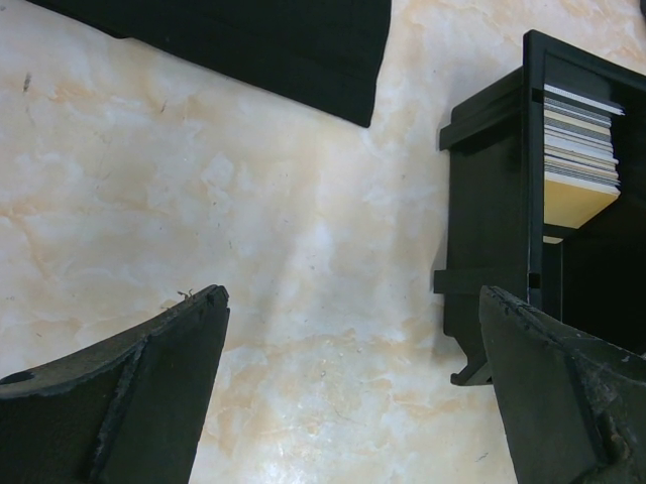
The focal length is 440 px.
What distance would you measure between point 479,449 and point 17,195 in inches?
11.07

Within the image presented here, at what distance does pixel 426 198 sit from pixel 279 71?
113mm

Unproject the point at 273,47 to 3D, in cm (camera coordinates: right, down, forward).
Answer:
(-2.6, -10.3, 23.2)

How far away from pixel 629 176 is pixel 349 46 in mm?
189

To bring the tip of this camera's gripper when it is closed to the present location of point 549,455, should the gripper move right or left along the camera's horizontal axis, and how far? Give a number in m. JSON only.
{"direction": "right", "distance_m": 0.041}

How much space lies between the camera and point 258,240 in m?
0.229

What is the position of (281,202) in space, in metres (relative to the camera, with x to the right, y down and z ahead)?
(-0.022, -0.021, 0.235)

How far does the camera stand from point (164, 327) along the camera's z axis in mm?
108

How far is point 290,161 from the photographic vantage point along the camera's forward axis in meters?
0.239

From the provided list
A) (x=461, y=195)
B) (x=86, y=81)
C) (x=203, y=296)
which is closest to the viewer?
(x=203, y=296)

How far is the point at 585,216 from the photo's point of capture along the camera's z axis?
0.272 meters

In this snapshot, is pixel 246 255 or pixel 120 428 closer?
pixel 120 428

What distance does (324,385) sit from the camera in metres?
0.234

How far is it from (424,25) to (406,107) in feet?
0.198

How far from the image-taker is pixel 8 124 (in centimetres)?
19.7

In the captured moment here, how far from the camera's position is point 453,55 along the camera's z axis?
0.936 ft

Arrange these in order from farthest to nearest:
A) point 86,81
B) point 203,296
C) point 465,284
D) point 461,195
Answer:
point 461,195 > point 465,284 > point 86,81 > point 203,296

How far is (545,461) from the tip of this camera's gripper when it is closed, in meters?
0.074

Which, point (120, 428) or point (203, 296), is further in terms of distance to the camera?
point (203, 296)

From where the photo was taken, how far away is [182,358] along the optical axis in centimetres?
11.4

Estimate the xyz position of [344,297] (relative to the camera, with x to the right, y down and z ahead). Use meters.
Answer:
(0.012, 0.031, 0.242)

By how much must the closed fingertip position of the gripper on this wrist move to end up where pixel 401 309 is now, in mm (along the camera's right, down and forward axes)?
(36, 20, 105)

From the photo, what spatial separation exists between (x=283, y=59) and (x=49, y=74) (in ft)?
0.356

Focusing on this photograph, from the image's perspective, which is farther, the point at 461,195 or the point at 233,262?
the point at 461,195

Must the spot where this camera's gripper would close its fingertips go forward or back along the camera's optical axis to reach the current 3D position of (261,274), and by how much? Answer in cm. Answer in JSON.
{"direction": "forward", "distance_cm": 7.9}

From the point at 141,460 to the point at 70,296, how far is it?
130 millimetres

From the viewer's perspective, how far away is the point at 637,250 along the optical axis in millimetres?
249
